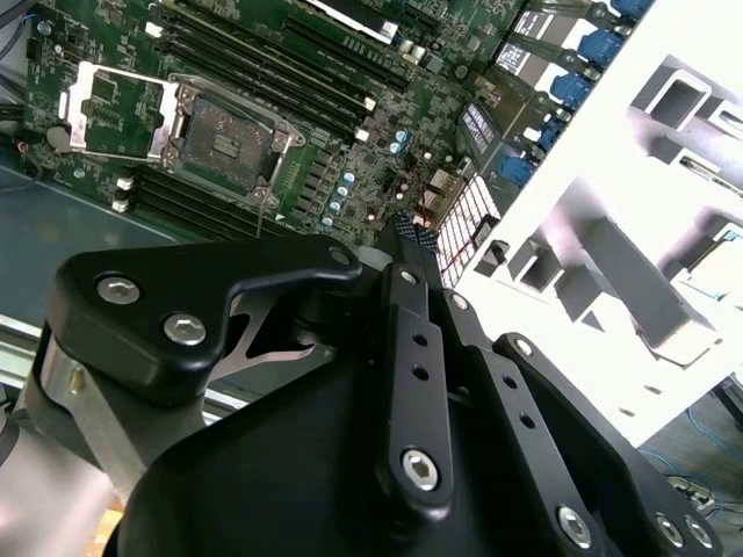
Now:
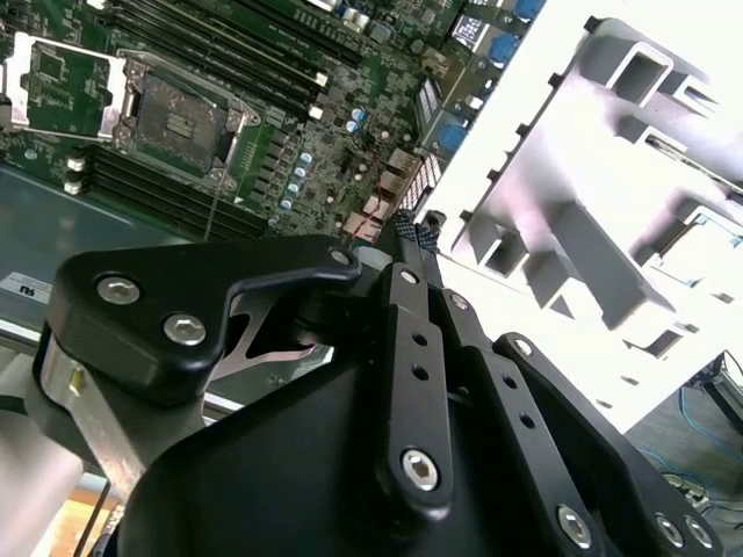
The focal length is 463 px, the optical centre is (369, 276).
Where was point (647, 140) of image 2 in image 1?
[681, 162]
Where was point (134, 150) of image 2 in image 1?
[180, 169]
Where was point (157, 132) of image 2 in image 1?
[204, 153]
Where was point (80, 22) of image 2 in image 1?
[135, 48]
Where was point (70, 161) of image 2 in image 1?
[119, 181]
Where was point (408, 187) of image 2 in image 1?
[450, 207]
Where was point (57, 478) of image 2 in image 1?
[99, 487]
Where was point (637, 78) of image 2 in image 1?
[676, 104]
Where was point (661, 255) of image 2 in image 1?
[689, 270]
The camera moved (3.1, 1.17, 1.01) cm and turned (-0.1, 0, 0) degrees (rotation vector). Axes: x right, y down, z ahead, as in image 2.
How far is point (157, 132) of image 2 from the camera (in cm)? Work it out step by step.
Match in image 1: (204, 153)
Lens distortion: small
With the camera's turn undone = (204, 153) rotated by (0.1, 0, 0) degrees = (204, 152)
Shift in x = 204 - 157 = 47 px
Pixels from centre = 204 - 369 = -165 px
Depth = (focal length × move right - pixels from centre × move ahead) / shift = (463 × 3.1 - (-165) × 1.01) / 47 = (1435.3 - (-166.65)) / 47 = 1601.95 / 47 = 34.1 cm
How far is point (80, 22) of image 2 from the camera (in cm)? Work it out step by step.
Match in image 1: (135, 48)
Lens distortion: small
With the camera's turn undone = (135, 48) rotated by (0.1, 0, 0) degrees = (135, 47)
Shift in x = 135 - 80 = 55 px
Pixels from centre = 135 - 369 = -234 px
Depth = (focal length × move right - pixels from centre × move ahead) / shift = (463 × 3.1 - (-234) × 1.01) / 55 = (1435.3 - (-236.34)) / 55 = 1671.64 / 55 = 30.4 cm
